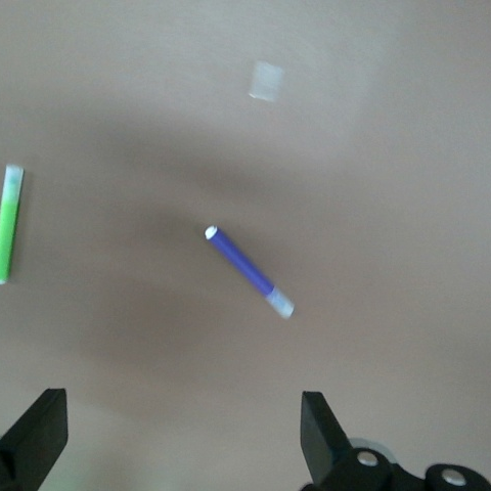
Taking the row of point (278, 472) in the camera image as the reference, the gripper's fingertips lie above it.
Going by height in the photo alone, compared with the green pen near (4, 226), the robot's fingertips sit lower.
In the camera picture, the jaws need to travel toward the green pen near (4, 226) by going up.
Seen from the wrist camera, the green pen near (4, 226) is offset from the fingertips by 8.0 inches to the left.
